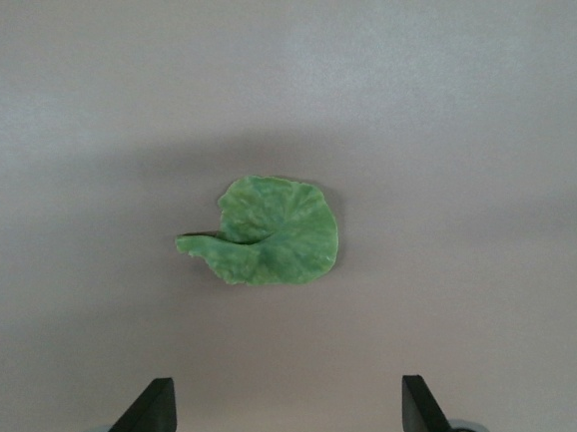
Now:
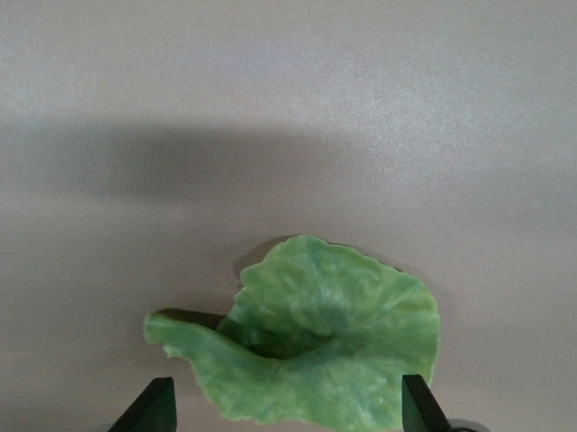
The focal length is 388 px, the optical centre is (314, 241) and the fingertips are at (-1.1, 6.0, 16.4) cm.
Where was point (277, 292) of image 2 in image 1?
[239, 209]
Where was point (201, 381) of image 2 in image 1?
[211, 266]
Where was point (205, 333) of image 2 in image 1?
[208, 239]
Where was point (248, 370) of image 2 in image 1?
[235, 255]
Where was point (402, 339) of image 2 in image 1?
[313, 221]
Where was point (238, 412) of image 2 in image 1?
[235, 279]
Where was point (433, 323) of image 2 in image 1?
[325, 207]
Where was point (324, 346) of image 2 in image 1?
[273, 234]
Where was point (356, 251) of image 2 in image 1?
[276, 178]
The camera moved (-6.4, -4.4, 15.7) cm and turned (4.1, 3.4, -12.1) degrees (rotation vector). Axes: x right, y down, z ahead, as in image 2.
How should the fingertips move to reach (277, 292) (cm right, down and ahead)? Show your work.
In image 1: (239, 209)
Lens distortion: small
Corrected for the turn = (239, 209) rotated by (-4.1, -3.4, 12.1) degrees = (221, 219)
Shift in y = 219 - 292 = -73 px
Pixels from centre = 219 - 241 = -22 px
Depth = (focal length * move down - pixels from centre * move ahead) / shift = (388 * (-4.4) - (-22) * 15.7) / (-73) = (-1707.2 - (-345.4)) / (-73) = -1361.8 / (-73) = 18.7 cm
Right of the camera = (x - centre x) * depth / focal length = (277 - 314) * 18.7 / 388 = -1.8 cm
Down from the camera = (y - centre y) * depth / focal length = (292 - 241) * 18.7 / 388 = 2.5 cm
From the fingertips = (right, down, depth) - fingertips = (-1.8, 2.5, 18.7) - (-1.1, 6.0, 16.4) = (-0.7, -3.5, 2.3) cm
Between the fingers? no
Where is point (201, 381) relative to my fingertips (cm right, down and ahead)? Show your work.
In image 1: (211, 266)
Lens distortion: small
Corrected for the turn = (211, 266) rotated by (-4.1, -3.4, 12.1) degrees = (179, 269)
Shift in y = 269 - 381 = -112 px
Pixels from centre = 269 - 241 = 28 px
Depth = (focal length * move down - pixels from centre * move ahead) / shift = (388 * (-4.4) - 28 * 15.7) / (-112) = (-1707.2 - 439.6) / (-112) = -2146.8 / (-112) = 19.2 cm
Right of the camera = (x - centre x) * depth / focal length = (201 - 314) * 19.2 / 388 = -5.6 cm
Down from the camera = (y - centre y) * depth / focal length = (381 - 241) * 19.2 / 388 = 6.9 cm
From the fingertips = (right, down, depth) - fingertips = (-5.6, 6.9, 19.2) - (-1.1, 6.0, 16.4) = (-4.5, 0.9, 2.8) cm
Between the fingers? no
